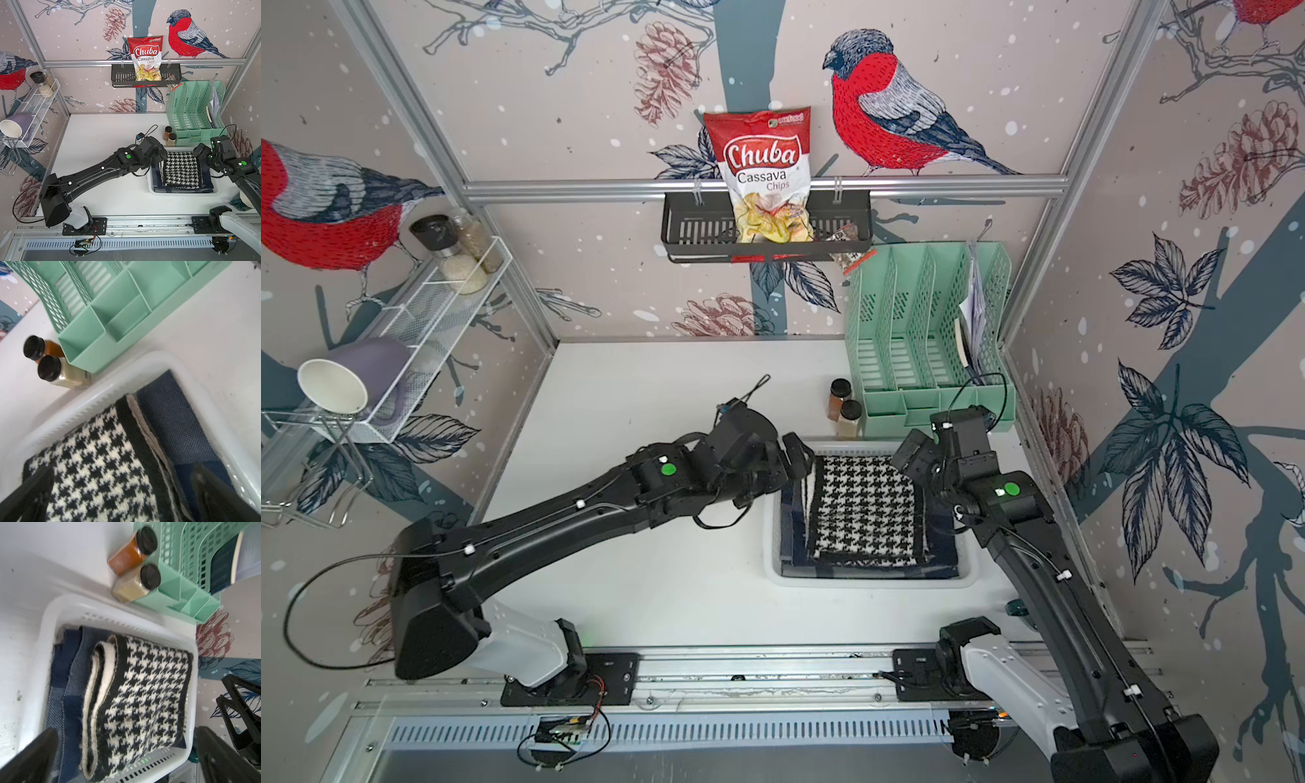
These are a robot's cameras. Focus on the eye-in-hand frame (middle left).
Along the tool axis, the scarf at (97, 464) sits beyond the tool tip by 3 in.
The side of the gripper that the scarf at (97, 464) is on is the left.
